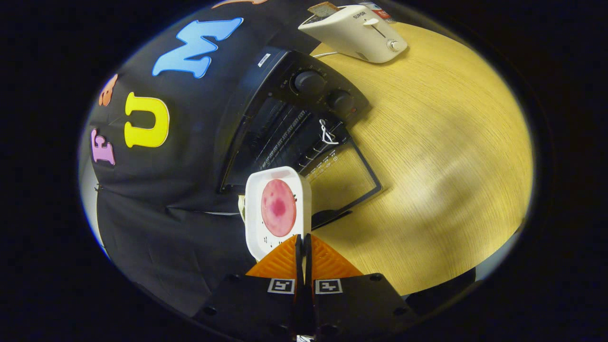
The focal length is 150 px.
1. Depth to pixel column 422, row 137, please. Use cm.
17.6 cm.
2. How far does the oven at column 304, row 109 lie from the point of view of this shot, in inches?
8.0 in.
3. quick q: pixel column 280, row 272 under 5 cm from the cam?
No.
